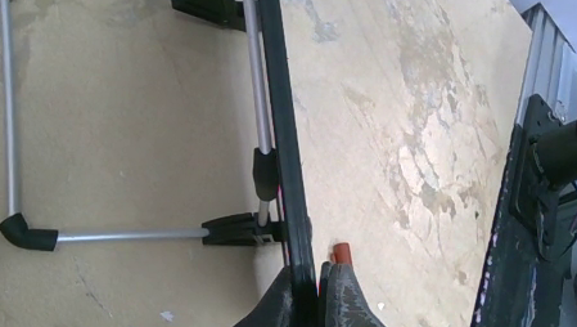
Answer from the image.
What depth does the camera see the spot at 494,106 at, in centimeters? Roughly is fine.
Roughly 61 centimeters.

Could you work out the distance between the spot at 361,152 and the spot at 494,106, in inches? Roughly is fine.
About 10 inches, straight-line.

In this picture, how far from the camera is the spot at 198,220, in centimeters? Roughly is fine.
Close to 33 centimeters.

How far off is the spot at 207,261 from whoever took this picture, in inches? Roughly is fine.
That's 13 inches.

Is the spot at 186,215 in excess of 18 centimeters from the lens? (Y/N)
Y.

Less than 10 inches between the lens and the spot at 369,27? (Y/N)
N.

